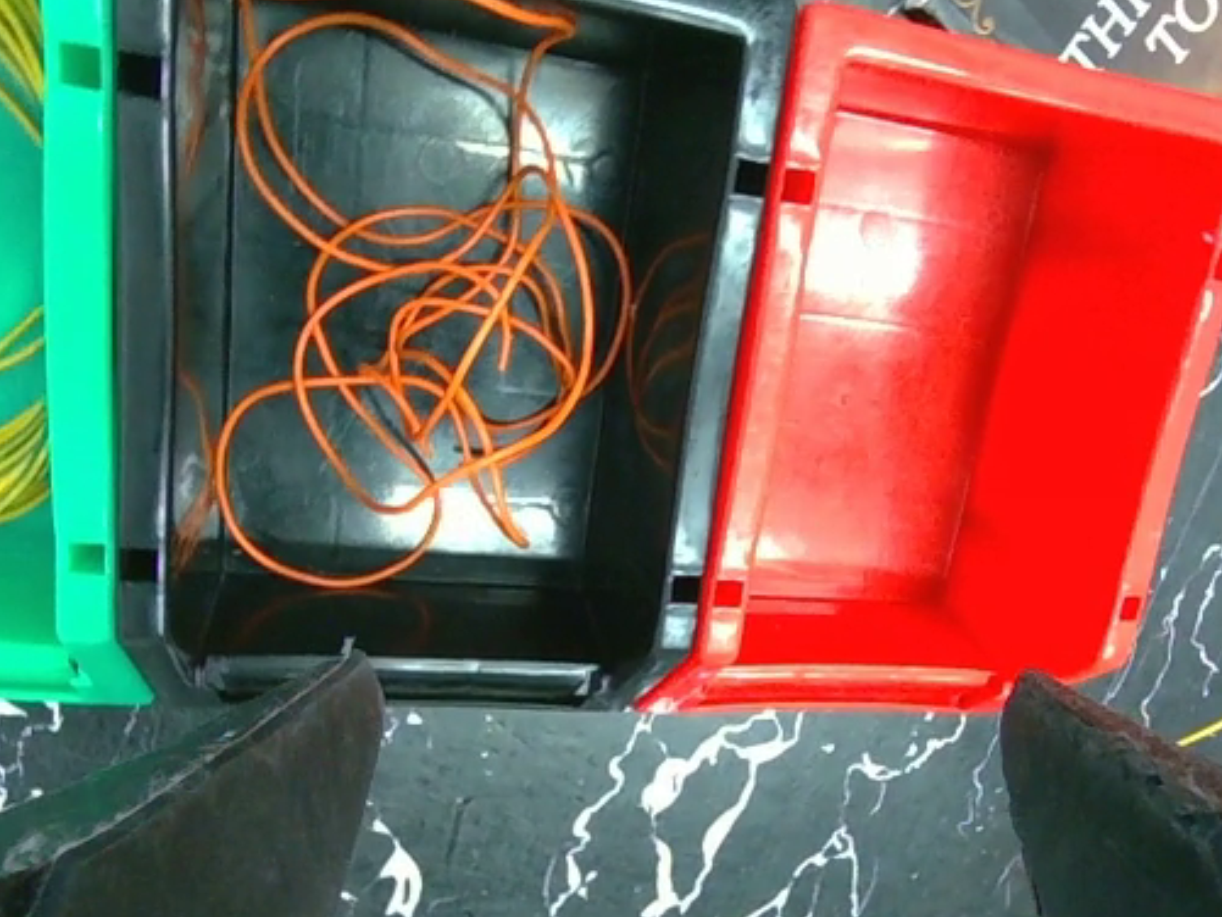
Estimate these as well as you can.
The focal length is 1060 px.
If I push the red bin at [1008, 191] from its right side, will it move away from the centre or toward the centre of the photo? Toward the centre
To centre the red bin at [1008, 191] in the photo, should the red bin at [1008, 191] be slid left or right, as seen from the camera? Left
